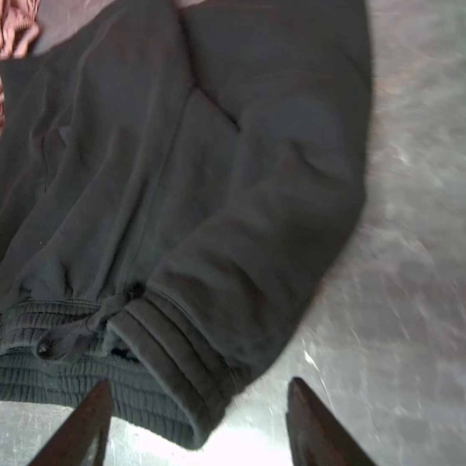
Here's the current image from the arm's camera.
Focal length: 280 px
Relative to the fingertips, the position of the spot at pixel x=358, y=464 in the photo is lower.
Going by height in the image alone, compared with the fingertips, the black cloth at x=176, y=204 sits higher.
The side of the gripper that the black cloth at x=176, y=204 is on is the left.
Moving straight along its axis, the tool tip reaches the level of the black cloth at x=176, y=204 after 185 millimeters.
